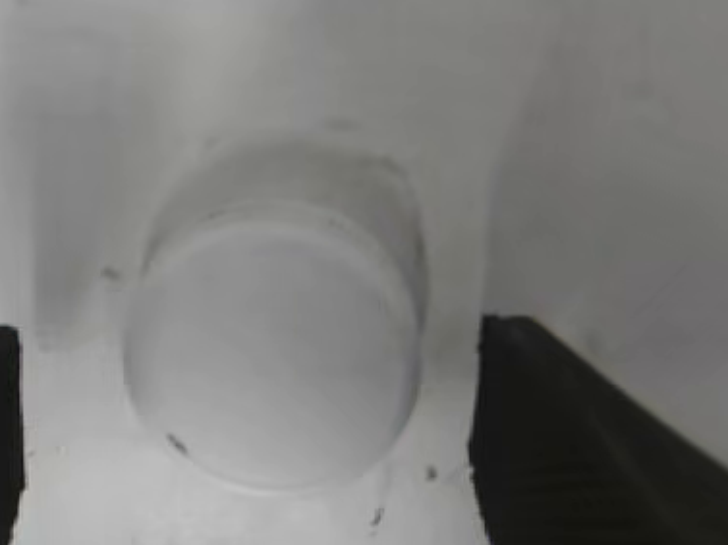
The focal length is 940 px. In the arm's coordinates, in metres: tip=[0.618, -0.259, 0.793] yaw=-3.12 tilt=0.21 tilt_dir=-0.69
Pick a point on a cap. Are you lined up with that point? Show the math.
Cap: at (275, 348)
Where the gripper would land: (252, 384)
Gap right in the image ≈ 0.003 m
Gap up in the image ≈ 0.006 m
Image right, in the arm's axes = (cos(yaw), sin(yaw)) = (cos(-3.12), sin(-3.12)) = (-1.000, -0.022)
Image up, in the arm's axes = (-sin(yaw), cos(yaw)) = (0.022, -1.000)
Move = gap right * image right + gap up * image up = 0.003 * (-1.000, -0.022) + 0.006 * (0.022, -1.000) = (-0.003, -0.006) m
Goal = tip + move = (0.618, -0.259) + (-0.003, -0.006) = (0.615, -0.265) m
Length of the move = sqrt((-0.003)^2 + (-0.006)^2) = 0.007 m
Lined up (within 0.02 m)? 0.007 < 0.02, so yes
